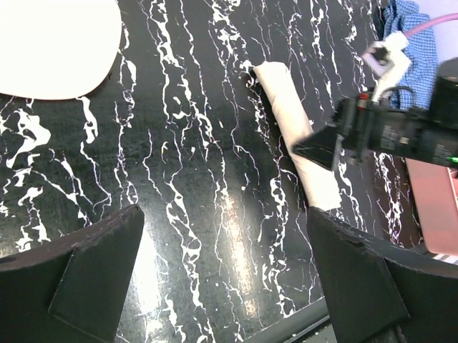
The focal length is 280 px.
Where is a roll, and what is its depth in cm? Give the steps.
Position in the image: (318, 181)
Endpoints: (269, 62), (329, 209)
Span in the image = √((329 − 269)² + (209 − 62)²) = 159 px
Physical span ≈ 24.4 cm
Distance from the camera = focal length × physical span ÷ span in the image = 280 × 24.4 ÷ 159 = 43.0 cm
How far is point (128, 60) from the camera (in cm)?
33.9
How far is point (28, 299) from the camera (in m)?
0.062
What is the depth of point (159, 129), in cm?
34.6
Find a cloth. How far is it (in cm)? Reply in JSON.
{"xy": [401, 16], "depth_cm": 69.2}
